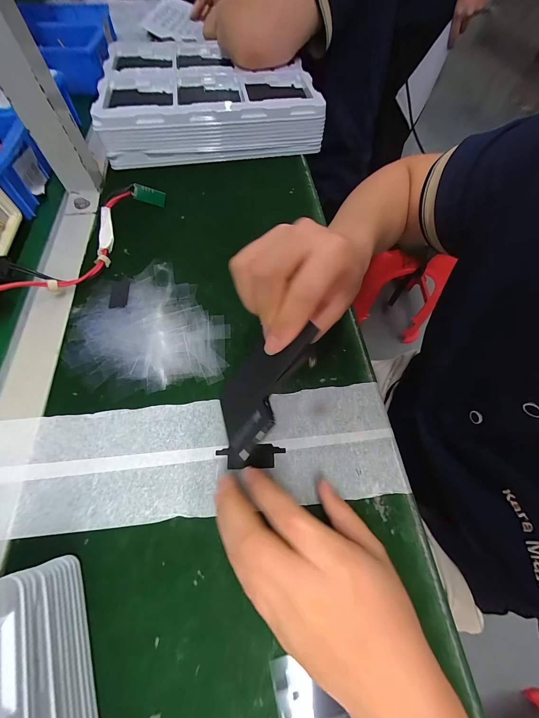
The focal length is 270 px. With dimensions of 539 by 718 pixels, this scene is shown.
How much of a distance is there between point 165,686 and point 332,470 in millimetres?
165

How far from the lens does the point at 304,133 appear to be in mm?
381

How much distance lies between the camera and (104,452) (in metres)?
0.218

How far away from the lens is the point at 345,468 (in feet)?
0.708

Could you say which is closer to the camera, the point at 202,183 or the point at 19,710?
the point at 19,710

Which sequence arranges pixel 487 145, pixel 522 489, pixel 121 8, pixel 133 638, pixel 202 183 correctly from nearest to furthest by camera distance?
pixel 133 638 → pixel 522 489 → pixel 487 145 → pixel 202 183 → pixel 121 8

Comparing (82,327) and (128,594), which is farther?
(82,327)

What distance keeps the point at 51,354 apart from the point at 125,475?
141 mm

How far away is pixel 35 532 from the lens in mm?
192

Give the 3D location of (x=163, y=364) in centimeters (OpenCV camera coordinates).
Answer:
(-10.0, 0.6, 25.2)

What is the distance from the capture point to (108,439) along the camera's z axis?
223 mm

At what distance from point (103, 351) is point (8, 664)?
203mm

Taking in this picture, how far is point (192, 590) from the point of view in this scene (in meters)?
0.180

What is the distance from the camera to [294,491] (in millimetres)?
208

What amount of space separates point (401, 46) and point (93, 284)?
884 millimetres

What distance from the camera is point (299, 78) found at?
1.290ft

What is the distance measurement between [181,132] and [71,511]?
17.47 inches

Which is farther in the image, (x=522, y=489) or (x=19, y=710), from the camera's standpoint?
(x=522, y=489)

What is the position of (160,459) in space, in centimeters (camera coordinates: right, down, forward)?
(-8.8, 8.2, 21.7)

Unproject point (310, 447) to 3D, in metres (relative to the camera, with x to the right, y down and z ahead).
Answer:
(0.034, 0.074, 0.223)

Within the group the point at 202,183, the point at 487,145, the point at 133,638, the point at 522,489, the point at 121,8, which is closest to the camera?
the point at 133,638

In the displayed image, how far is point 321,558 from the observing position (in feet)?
0.465

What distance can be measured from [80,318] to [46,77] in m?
0.256
